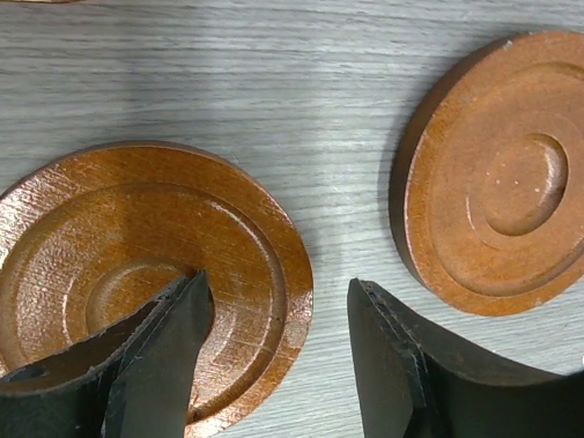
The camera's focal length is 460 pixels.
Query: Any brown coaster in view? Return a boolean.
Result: true
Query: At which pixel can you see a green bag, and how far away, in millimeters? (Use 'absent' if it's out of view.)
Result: absent
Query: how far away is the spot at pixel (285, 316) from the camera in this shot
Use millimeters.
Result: 155
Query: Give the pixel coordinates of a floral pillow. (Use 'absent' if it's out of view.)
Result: absent
